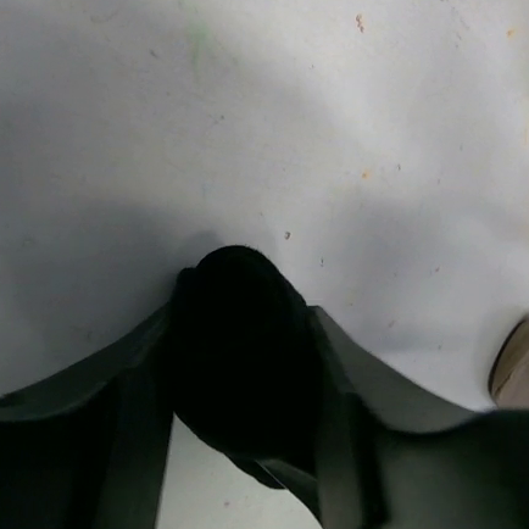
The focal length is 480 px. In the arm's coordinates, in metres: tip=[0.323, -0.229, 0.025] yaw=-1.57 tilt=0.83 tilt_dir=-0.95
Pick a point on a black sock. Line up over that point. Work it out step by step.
Black sock: at (238, 377)
Where the gripper would land: (213, 295)
Error right in the picture ≈ -0.018 m, after correcting for the viewing angle (in raw pixels, the point is right of the landing spot)
Error up in the picture ≈ -0.003 m
Picture right, in the arm's axes = (cos(yaw), sin(yaw)) = (cos(-1.57), sin(-1.57)) = (0.001, -1.000)
Picture up, in the arm's axes = (-sin(yaw), cos(yaw)) = (1.000, 0.001)
Move = error right × picture right + error up × picture up = -0.018 × (0.001, -1.000) + (-0.003) × (1.000, 0.001) = (-0.003, 0.018) m
New position = tip + move = (0.323, -0.229) + (-0.003, 0.018) = (0.320, -0.211) m
Length of the move = √((-0.003)² + 0.018²) = 0.018 m
Lined up before moving (within 0.02 m)? 0.018 < 0.02, so yes
